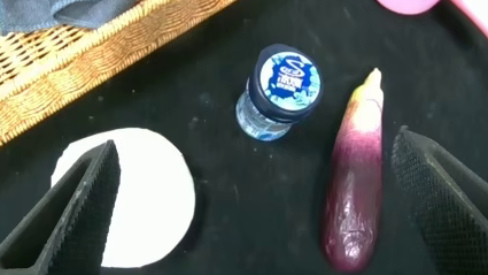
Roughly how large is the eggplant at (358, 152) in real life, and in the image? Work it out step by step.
Physical size ~ 16.0 cm
Endpoints: (344, 271), (368, 77)
Size in the image = sqrt((368 - 344)**2 + (271 - 77)**2) = 195 px
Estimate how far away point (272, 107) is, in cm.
23.8
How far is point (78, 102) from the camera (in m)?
0.299
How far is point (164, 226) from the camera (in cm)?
28.0
